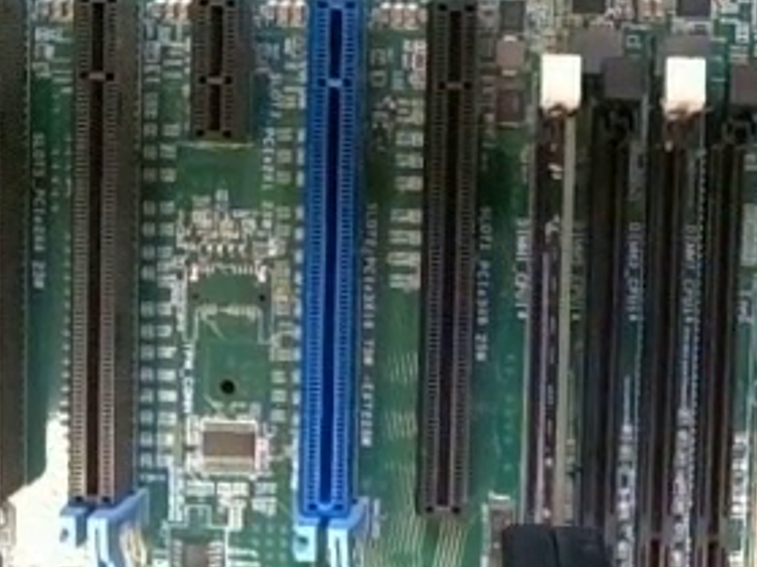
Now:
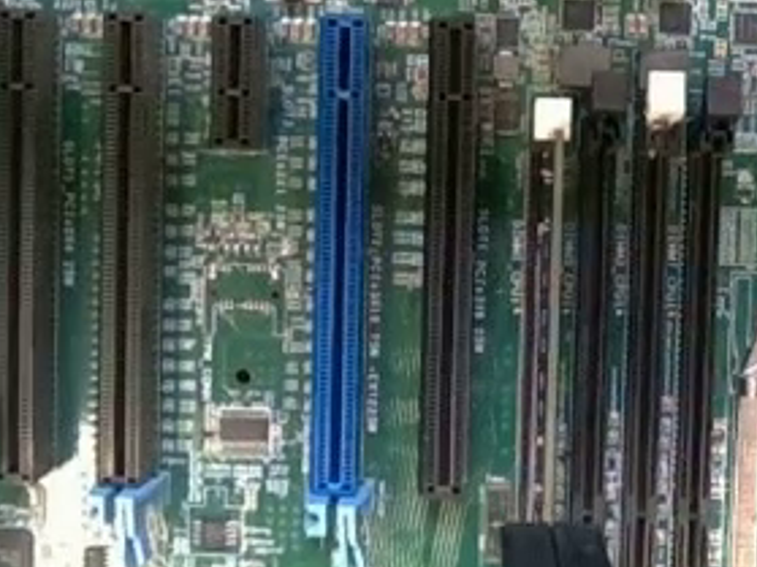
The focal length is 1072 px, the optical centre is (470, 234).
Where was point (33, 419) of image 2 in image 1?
[0, 432]
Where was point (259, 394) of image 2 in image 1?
[244, 406]
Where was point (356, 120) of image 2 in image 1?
[349, 111]
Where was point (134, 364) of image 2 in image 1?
[109, 374]
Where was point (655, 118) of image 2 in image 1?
[672, 107]
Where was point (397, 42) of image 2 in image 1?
[393, 26]
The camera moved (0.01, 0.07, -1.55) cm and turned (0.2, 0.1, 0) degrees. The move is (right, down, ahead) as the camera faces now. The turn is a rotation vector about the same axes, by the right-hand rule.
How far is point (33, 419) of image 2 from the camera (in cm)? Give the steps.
In image 1: (0, 432)
Lens distortion: small
Without the rotation = (0, 432) rotated by (-0.2, -0.1, 0) degrees = (-3, 436)
Disparity in x = -3 − 33 = -36 px
Pixels from centre = -3 − 470 = -473 px
Depth = (focal length × move right − pixels from centre × move ahead) ÷ disparity = (1072 × 0.01 − (-473) × (-1.55)) ÷ (-36) = (10.72 − 733.15) ÷ (-36) = -722.43 ÷ (-36) = 20.1 cm
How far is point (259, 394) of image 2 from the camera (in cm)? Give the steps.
In image 1: (244, 406)
Lens distortion: small
Without the rotation = (244, 406) rotated by (-0.2, -0.1, 0) degrees = (242, 410)
Disparity in x = 242 − 259 = -17 px
Pixels from centre = 242 − 470 = -228 px
Depth = (focal length × move right − pixels from centre × move ahead) ÷ disparity = (1072 × 0.01 − (-228) × (-1.55)) ÷ (-17) = (10.72 − 353.4) ÷ (-17) = -342.68 ÷ (-17) = 20.2 cm
